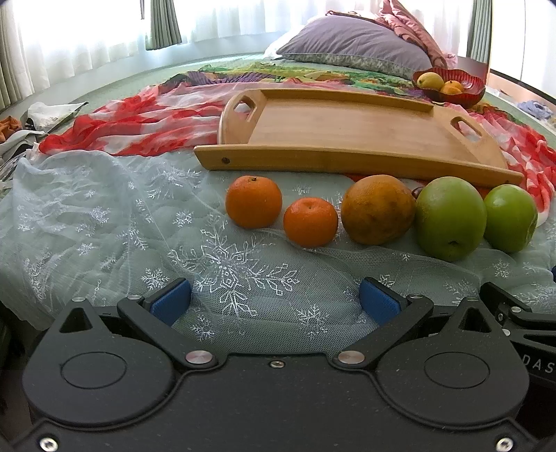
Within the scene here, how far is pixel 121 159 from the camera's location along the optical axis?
0.947ft

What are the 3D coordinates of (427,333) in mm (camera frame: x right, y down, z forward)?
(57, 43, 79)

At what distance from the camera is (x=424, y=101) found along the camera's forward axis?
0.462 meters

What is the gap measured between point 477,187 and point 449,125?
0.172m

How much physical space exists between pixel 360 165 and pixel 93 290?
0.242 metres

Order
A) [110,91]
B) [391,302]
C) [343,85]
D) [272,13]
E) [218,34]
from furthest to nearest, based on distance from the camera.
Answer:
[218,34], [272,13], [110,91], [343,85], [391,302]

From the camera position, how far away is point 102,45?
2.963 feet

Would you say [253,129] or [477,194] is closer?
[477,194]

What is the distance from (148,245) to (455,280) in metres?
0.215

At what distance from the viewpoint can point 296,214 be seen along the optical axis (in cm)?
16.2

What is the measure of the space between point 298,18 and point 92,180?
65.45 inches

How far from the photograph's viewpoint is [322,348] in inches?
4.56

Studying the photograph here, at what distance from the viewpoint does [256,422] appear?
39mm

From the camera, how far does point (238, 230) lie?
17.9cm

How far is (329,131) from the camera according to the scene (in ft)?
0.993

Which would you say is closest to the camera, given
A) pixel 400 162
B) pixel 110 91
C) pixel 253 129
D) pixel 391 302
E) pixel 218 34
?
pixel 391 302

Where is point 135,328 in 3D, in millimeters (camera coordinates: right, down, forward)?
(-47, 37, 71)

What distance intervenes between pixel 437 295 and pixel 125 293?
0.198 metres

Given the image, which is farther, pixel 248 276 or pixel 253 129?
pixel 253 129

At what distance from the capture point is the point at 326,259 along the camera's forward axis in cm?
15.9

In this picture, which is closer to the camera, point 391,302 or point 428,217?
point 391,302

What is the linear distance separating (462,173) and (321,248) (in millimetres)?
181

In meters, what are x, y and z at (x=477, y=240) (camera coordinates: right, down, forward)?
(0.136, 0.015, 0.136)
